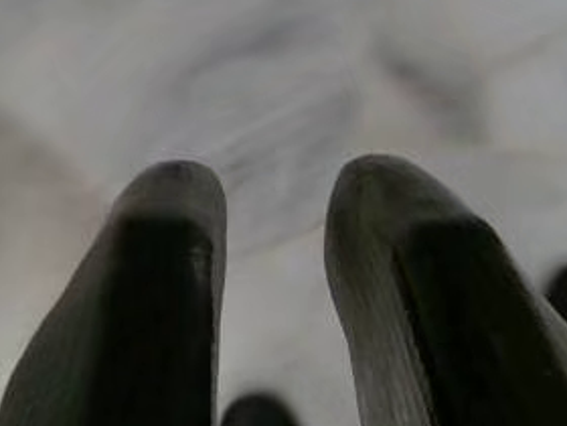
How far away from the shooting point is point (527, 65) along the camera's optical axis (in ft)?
2.36

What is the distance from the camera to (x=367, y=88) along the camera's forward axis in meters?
0.69

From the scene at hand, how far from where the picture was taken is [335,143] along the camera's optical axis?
68.2 cm

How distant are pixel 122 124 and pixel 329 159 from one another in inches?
6.87

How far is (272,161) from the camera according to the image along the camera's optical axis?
2.222 feet

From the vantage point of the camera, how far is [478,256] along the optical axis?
7.5cm

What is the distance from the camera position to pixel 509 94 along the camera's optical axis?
0.71 metres

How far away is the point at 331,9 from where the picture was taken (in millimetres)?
709

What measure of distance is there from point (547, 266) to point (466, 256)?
64.6 centimetres

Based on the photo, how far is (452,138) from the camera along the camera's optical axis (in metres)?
0.69

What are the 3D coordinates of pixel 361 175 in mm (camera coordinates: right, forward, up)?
(9, 95, 4)

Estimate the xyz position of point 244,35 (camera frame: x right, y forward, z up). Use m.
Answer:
(-0.034, 0.696, 0.152)

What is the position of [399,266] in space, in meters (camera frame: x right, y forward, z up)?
(0.010, 0.072, -0.004)

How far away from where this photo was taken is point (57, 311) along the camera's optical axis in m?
0.08
